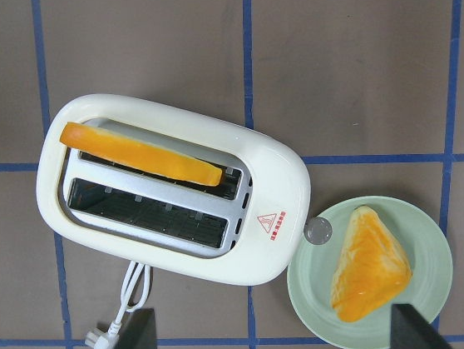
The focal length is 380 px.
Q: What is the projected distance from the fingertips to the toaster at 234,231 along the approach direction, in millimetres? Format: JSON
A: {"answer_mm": 158}
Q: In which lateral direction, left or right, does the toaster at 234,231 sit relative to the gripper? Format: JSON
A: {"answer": "left"}
